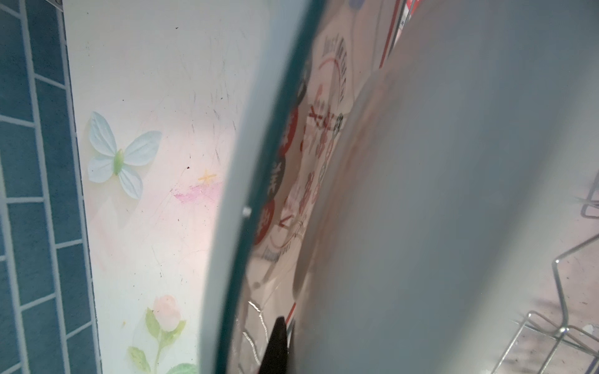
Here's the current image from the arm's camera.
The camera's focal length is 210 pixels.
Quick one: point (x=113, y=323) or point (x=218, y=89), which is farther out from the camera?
point (x=113, y=323)
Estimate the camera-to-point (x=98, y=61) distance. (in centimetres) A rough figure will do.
26 cm
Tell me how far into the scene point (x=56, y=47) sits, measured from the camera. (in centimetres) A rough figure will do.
30 cm
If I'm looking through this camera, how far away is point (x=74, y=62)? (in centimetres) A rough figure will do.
27 cm
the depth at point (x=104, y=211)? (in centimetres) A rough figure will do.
28 cm
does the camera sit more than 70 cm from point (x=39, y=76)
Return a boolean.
false
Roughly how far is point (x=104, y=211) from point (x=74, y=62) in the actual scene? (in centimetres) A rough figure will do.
18 cm
